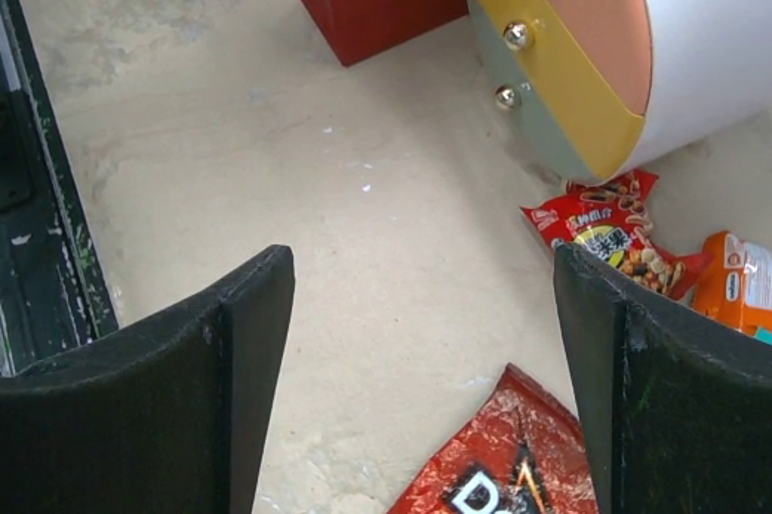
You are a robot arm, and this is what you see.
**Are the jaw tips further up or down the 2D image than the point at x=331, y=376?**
In the 2D image, the jaw tips appear further up.

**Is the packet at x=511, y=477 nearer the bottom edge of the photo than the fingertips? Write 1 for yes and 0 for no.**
1.

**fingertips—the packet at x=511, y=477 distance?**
The packet at x=511, y=477 sits 0.314 metres from the gripper's fingertips.

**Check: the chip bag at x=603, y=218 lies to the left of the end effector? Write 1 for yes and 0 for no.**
0

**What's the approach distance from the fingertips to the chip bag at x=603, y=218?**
Ignoring sideways offset, the chip bag at x=603, y=218 is ahead of the fingertips along the tool axis by 0.182 metres.

